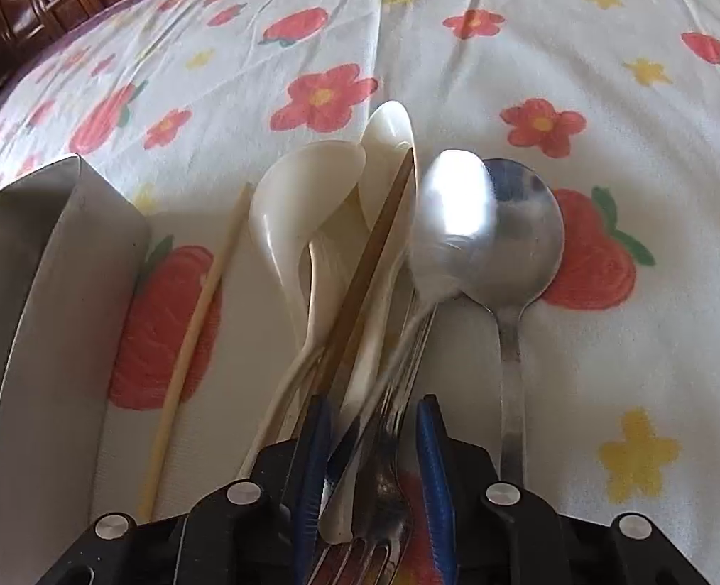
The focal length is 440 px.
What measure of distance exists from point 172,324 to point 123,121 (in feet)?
0.649

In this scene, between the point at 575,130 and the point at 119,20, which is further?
the point at 119,20

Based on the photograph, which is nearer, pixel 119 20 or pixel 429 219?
pixel 429 219

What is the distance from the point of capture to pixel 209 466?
5.45 inches

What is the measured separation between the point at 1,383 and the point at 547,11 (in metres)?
0.391

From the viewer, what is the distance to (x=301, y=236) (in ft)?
0.436

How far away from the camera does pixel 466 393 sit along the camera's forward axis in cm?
12.5

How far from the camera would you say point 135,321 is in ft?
0.584

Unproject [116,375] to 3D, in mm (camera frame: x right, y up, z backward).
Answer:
(-107, -35, -169)

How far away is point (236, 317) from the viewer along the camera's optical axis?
16.2 centimetres

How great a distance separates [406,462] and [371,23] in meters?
0.243

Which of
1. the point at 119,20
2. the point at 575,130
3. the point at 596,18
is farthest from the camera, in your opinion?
the point at 119,20

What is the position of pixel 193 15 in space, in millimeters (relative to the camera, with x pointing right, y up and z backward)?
(-160, 264, -335)

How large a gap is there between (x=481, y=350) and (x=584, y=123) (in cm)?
10.9

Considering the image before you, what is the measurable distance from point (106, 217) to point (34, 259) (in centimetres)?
11.6

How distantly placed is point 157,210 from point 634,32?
27.8 centimetres

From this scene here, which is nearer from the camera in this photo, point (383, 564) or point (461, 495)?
point (461, 495)

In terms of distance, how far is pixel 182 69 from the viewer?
0.915 feet

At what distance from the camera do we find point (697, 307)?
0.371ft

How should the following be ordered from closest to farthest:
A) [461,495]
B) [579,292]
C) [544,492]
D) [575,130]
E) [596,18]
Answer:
[461,495]
[544,492]
[579,292]
[575,130]
[596,18]

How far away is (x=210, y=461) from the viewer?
13.9cm

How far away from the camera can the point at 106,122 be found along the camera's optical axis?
28.2 centimetres

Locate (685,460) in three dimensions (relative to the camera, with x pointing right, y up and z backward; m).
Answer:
(0.096, -0.049, -0.096)
